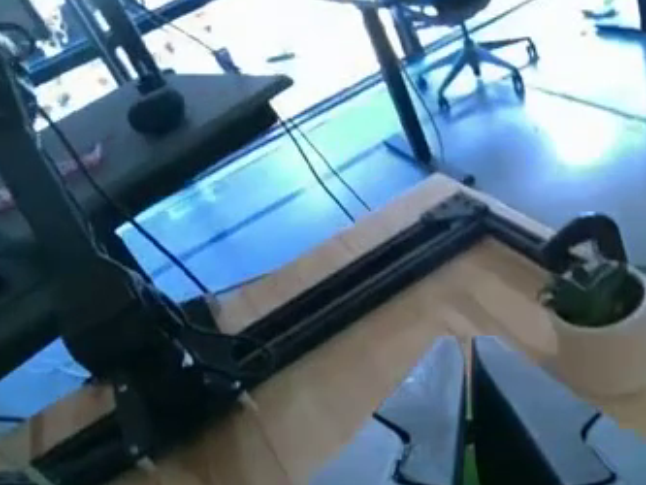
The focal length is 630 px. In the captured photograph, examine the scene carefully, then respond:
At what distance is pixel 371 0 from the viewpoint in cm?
221.3

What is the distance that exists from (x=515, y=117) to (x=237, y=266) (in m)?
1.410

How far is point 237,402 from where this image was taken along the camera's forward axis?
2.073 feet

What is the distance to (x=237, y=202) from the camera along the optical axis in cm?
324.9

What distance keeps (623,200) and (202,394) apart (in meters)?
1.793

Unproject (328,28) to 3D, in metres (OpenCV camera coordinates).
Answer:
(0.044, -1.193, 3.533)

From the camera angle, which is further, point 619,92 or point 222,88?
point 619,92

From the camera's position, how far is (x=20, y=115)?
0.291 meters

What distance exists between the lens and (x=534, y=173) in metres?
2.361

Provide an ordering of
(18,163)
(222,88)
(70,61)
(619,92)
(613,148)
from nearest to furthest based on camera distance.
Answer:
1. (18,163)
2. (222,88)
3. (613,148)
4. (619,92)
5. (70,61)

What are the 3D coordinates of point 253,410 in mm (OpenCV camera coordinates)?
(-65, 162, 617)

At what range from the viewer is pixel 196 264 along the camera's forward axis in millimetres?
2879

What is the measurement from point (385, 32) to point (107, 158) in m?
1.770

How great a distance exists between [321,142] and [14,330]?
8.943ft

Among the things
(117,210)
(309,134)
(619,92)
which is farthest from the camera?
(309,134)

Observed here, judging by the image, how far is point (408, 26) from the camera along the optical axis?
3.482 m

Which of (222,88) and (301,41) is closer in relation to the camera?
(222,88)

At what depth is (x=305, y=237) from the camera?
2.670 metres

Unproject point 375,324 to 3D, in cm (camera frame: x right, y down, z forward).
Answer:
(5.5, 8.4, 64.2)

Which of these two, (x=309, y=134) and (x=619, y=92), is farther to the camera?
(x=309, y=134)

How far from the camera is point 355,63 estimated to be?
364.7cm

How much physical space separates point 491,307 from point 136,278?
1.080ft

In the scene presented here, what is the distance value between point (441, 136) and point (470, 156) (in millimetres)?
291
